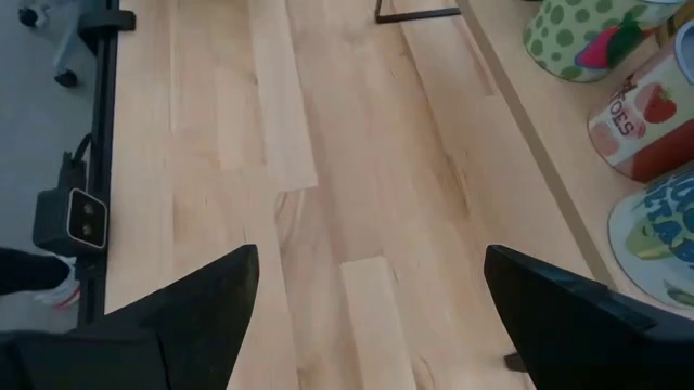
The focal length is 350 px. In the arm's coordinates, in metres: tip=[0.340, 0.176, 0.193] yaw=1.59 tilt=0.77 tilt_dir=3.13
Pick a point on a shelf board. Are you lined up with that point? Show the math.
Shelf board: pixel (550, 102)
Going straight down, the gripper lands at: (349, 317)
Gap right in the picture ≈ 0.119 m
Gap up in the picture ≈ 0.113 m
Picture right, in the arm's axes = (cos(yaw), sin(yaw)) = (cos(1.59), sin(1.59)) = (-0.019, 1.000)
Picture up, in the arm's axes = (-sin(yaw), cos(yaw)) = (-1.000, -0.019)
Move = gap right · picture right + gap up · picture up = 0.119 · (-0.019, 1.000) + 0.113 · (-1.000, -0.019) = (-0.115, 0.117) m
New position = tip + move = (0.340, 0.176) + (-0.115, 0.117) = (0.225, 0.293) m
Distance to move = √((-0.115)² + 0.117²) = 0.164 m
Lined up (within 0.02 m)? 0.164 ≥ 0.02, so no
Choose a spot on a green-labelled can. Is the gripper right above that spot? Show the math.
Green-labelled can: pixel (581, 34)
Going straight down, the gripper lands at: (349, 317)
Gap right in the picture ≈ 0.127 m
Gap up in the picture ≈ 0.139 m
Picture right, in the arm's axes = (cos(yaw), sin(yaw)) = (cos(1.59), sin(1.59)) = (-0.019, 1.000)
Picture up, in the arm's axes = (-sin(yaw), cos(yaw)) = (-1.000, -0.019)
Move = gap right · picture right + gap up · picture up = 0.127 · (-0.019, 1.000) + 0.139 · (-1.000, -0.019) = (-0.141, 0.124) m
New position = tip + move = (0.340, 0.176) + (-0.141, 0.124) = (0.199, 0.300) m
Distance to move = √((-0.141)² + 0.124²) = 0.188 m
Lined up (within 0.02 m)? 0.188 ≥ 0.02, so no
